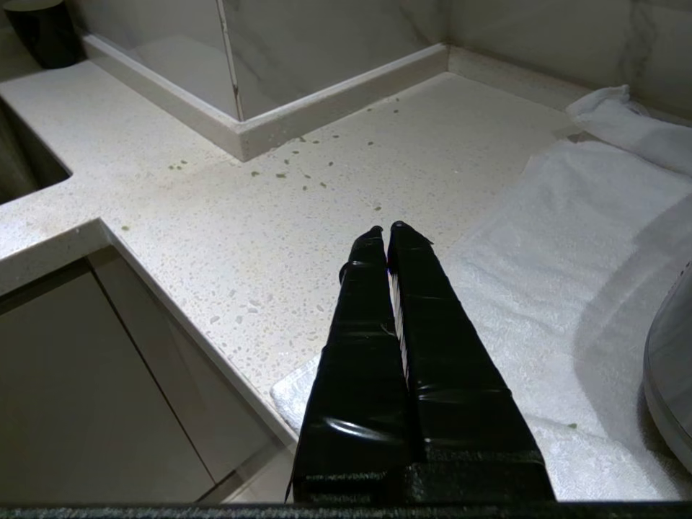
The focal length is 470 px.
Operator: Check whether the distance from the camera to the spot at pixel <614, 307> is below 6 in.
Robot: No
Operator: I'd like to know the distance between the spot at pixel <213, 104> and the spot at pixel <178, 289>. A rough figure will do.
Robot: About 11 in
Operator: What depth does the camera see the spot at pixel <134, 365> at? A rough figure will do.
Robot: About 26 in
Operator: Need depth of the spot at pixel <178, 289> from the camera. A rough figure will do.
Robot: About 17 in
